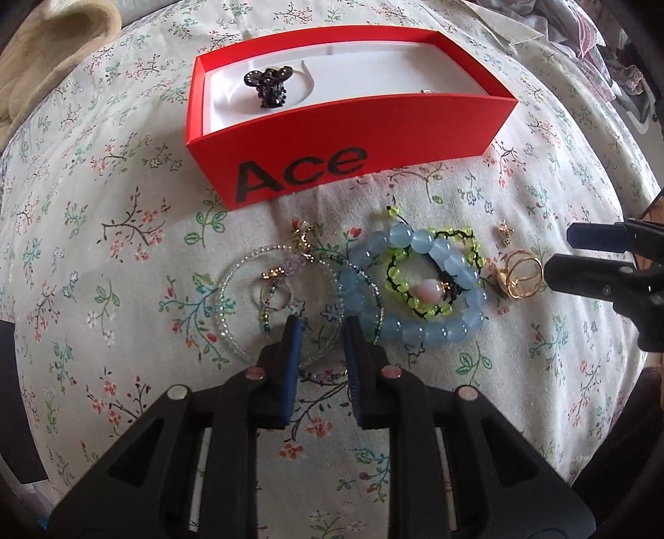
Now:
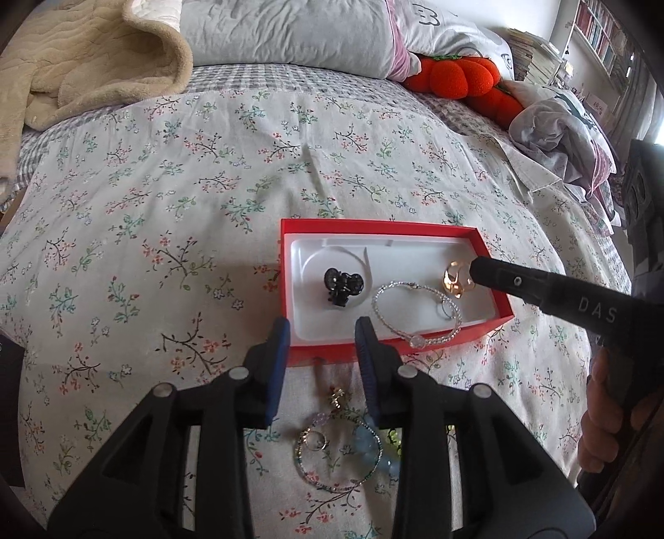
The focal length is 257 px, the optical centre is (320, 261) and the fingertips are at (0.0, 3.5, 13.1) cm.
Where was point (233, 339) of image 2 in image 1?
[172, 201]
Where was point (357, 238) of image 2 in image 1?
[289, 52]
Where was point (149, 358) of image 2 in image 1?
[91, 252]
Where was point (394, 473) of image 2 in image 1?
[412, 346]
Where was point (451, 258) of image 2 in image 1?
[417, 62]
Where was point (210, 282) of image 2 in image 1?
[146, 155]
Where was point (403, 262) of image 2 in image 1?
[352, 65]
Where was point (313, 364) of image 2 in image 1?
[267, 201]
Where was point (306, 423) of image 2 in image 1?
[266, 271]
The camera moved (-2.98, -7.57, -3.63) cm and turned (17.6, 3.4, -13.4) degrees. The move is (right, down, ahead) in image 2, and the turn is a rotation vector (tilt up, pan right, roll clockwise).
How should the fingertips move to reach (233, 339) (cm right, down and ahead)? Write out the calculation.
In image 1: (172, 201)
Lens distortion: too large to triangulate
Depth by eye ~ 17.8 cm
Right of the camera ~ -6.5 cm
Down from the camera ~ 5.8 cm
Offset = (right, down, depth) - fingertips = (-6.5, 5.8, 17.8) - (0.0, 3.5, 13.1) = (-6.5, 2.3, 4.7) cm
Between the fingers? no
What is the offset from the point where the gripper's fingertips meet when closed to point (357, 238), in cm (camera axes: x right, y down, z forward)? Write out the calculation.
In image 1: (289, 52)
Lens distortion: too large to triangulate
Depth by eye ~ 19.4 cm
Right of the camera = (x - centre x) * depth / focal length = (357 - 320) * 19.4 / 257 = 2.8 cm
Down from the camera = (y - centre y) * depth / focal length = (238 - 261) * 19.4 / 257 = -1.7 cm
Offset = (right, down, depth) - fingertips = (2.8, -1.7, 19.4) - (0.0, 3.5, 13.1) = (2.8, -5.2, 6.3) cm
Between the fingers? no
